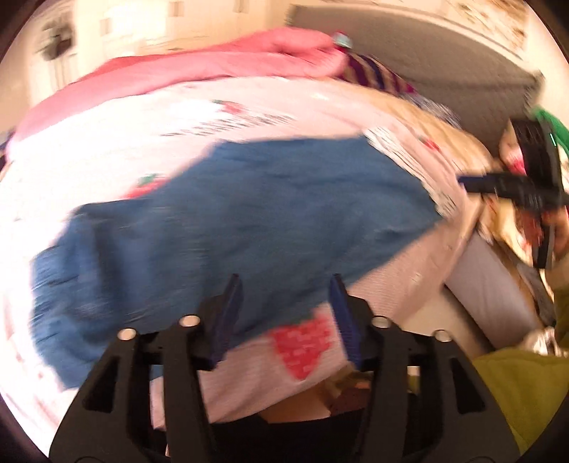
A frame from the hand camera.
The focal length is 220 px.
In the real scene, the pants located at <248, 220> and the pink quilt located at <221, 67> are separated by 70 cm, point to point.
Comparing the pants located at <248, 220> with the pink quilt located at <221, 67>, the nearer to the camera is the pants.
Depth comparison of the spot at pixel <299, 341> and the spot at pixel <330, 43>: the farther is the spot at pixel <330, 43>.
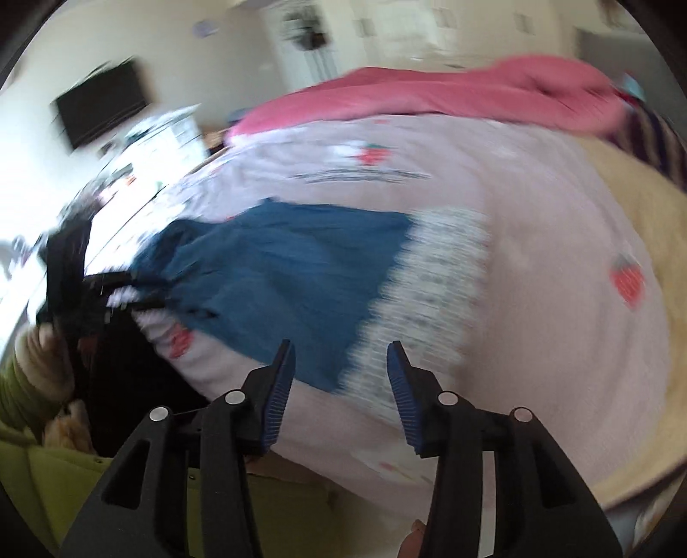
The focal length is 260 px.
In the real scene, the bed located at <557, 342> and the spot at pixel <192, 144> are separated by 220 cm, point to point.
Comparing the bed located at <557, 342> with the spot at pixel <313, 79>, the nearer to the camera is the bed located at <557, 342>.
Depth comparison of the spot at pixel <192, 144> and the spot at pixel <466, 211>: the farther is the spot at pixel <192, 144>.
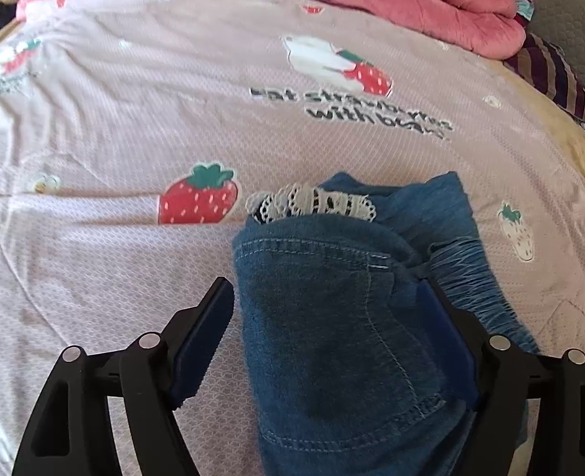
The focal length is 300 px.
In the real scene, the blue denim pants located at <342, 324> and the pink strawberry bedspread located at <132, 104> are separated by 28 cm, point to point.
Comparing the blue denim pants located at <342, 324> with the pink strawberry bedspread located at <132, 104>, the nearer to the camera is the blue denim pants.
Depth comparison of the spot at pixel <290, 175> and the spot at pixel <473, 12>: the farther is the spot at pixel <473, 12>.
